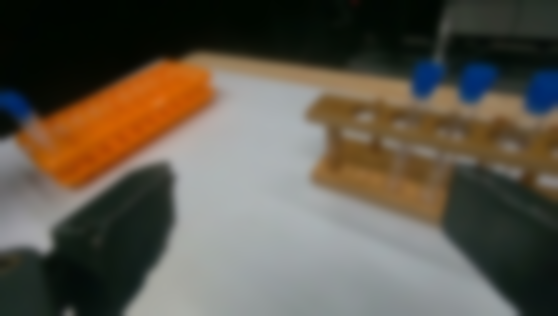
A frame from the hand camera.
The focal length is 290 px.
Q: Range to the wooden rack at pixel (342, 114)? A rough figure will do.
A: about 223 millimeters
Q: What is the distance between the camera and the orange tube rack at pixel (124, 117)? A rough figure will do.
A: about 360 millimeters
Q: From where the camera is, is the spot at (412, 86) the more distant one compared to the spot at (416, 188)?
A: no
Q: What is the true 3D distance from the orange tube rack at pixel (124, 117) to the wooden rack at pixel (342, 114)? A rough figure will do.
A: about 281 millimeters
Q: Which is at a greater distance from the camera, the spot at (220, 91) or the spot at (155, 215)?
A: the spot at (220, 91)
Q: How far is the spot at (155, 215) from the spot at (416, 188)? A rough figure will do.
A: about 228 millimeters
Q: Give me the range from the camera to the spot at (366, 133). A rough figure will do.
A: about 212 millimeters
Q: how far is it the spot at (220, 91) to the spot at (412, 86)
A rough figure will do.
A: about 353 millimeters
